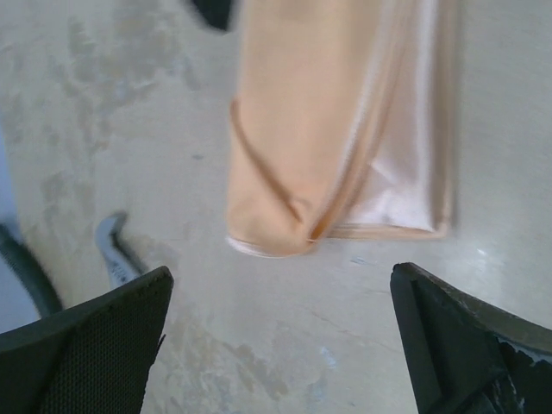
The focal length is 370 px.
Input: Measure how much further back the spot at pixel (295,341) is relative to the spot at pixel (111,302).
Options: 718 mm | 371 mm | 191 mm | 1391 mm
Output: 191 mm
Input: Checking: how far is the spot at pixel (320,209) from the spot at pixel (295,341)?
Options: 210 mm | 117 mm
Output: 117 mm
Input: Please tell me the depth of the spot at pixel (164,55) as seen from the camera.
Options: 984 mm | 556 mm | 1741 mm | 314 mm
Output: 314 mm
Input: What's the distance from my viewpoint to the spot at pixel (320,209)?
Options: 645 mm | 254 mm | 405 mm | 1029 mm
Output: 254 mm
Input: What's the range from the camera to the spot at pixel (67,361)?
Options: 88 mm | 20 mm | 10 mm | 42 mm
Output: 88 mm
Input: The spot at pixel (543,345) — depth?
Options: 69 mm | 138 mm | 275 mm
Output: 69 mm
Input: The spot at pixel (67,361) is how far from the spot at pixel (344,306)?
Options: 102 mm | 208 mm
Output: 208 mm
Input: How long would a straight line from the spot at pixel (111,302) to the spot at pixel (164,55) be?
Options: 482 mm | 141 mm | 260 mm
Output: 260 mm
